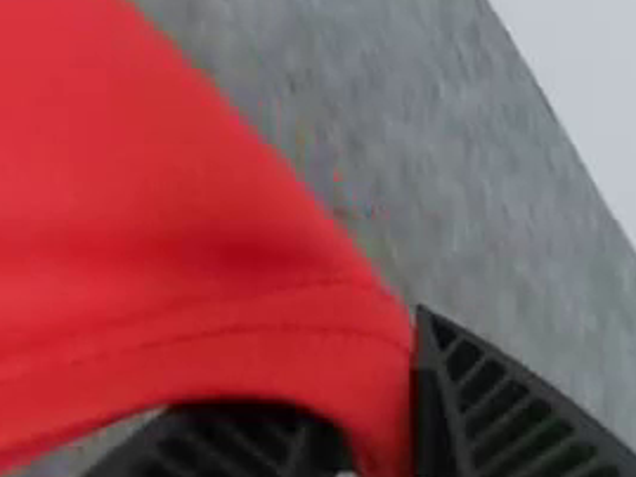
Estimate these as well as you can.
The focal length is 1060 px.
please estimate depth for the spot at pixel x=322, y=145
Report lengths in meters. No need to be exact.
0.37 meters
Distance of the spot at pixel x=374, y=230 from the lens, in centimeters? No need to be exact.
39 centimeters
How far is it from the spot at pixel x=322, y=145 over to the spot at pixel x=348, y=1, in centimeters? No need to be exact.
5 centimeters
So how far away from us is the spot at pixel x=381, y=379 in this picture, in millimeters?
125 millimeters
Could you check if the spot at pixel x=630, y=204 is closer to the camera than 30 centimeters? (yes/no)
no
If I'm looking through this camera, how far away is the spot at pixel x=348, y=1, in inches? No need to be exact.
15 inches
